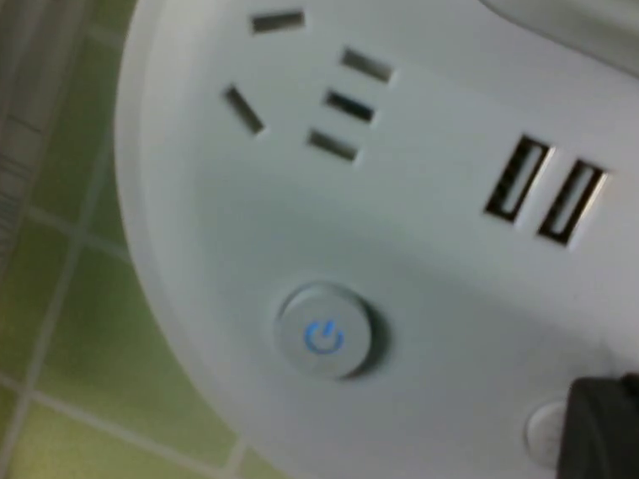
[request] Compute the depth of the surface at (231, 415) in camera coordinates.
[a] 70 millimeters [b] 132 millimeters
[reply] [b]
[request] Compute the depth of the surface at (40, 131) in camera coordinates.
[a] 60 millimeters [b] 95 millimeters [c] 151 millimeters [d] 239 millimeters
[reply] [c]
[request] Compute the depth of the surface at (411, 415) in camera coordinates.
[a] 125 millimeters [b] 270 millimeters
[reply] [a]
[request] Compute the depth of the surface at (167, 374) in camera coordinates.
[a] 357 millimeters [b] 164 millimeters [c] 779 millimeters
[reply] [b]
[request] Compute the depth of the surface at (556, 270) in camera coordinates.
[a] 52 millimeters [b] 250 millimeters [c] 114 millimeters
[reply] [c]
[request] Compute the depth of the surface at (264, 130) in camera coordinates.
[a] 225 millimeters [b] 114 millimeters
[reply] [b]
